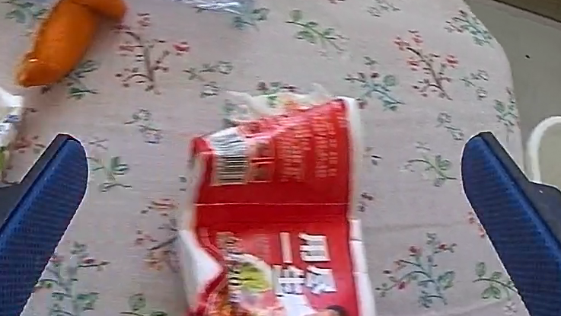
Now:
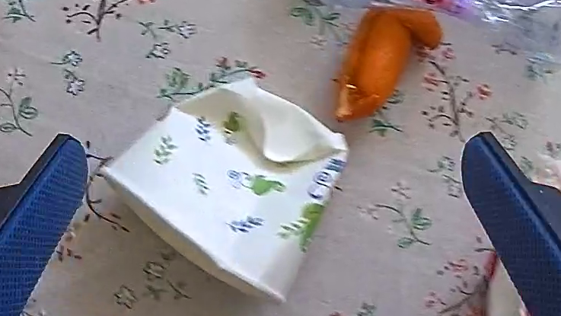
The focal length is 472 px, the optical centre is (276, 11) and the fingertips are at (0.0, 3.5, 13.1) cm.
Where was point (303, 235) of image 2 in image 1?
out of view
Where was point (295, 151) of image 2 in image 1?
out of view
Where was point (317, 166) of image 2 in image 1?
out of view
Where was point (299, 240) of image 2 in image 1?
out of view
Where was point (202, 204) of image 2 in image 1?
out of view
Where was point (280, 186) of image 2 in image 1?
out of view
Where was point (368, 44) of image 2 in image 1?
[48, 24]
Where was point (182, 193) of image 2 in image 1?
out of view
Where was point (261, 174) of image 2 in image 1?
out of view
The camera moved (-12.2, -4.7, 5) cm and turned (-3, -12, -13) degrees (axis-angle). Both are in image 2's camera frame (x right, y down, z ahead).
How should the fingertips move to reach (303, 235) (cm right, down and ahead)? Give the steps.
Same point in image 1: out of view, so can't triangulate
Depth ≈ 15.9 cm
Right of the camera ≈ 1.0 cm
Down from the camera ≈ 8.2 cm
From the fingertips = (right, down, depth) - fingertips = (1.0, 8.2, 15.9) - (0.0, 3.5, 13.1) = (1.0, 4.7, 2.8) cm
Between the fingers? no
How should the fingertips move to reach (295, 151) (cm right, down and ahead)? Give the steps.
Same point in image 1: out of view, so can't triangulate
Depth ≈ 19.0 cm
Right of the camera ≈ 0.8 cm
Down from the camera ≈ 5.8 cm
From the fingertips = (right, down, depth) - fingertips = (0.8, 5.8, 19.0) - (0.0, 3.5, 13.1) = (0.8, 2.3, 5.9) cm
Between the fingers? no
